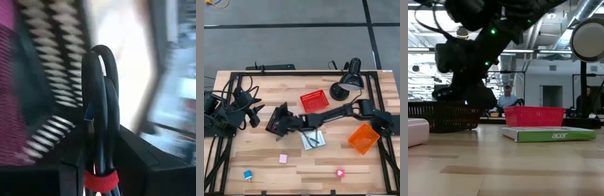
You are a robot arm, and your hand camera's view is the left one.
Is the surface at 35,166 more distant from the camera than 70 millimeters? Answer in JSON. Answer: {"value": false}
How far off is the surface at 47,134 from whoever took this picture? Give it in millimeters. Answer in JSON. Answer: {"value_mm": 166}
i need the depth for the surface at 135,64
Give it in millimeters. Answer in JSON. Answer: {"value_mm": 325}
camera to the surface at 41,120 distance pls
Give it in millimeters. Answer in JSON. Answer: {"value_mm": 158}
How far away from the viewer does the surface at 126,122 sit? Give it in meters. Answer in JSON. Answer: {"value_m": 0.341}
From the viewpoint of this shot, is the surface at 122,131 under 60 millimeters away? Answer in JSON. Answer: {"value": false}
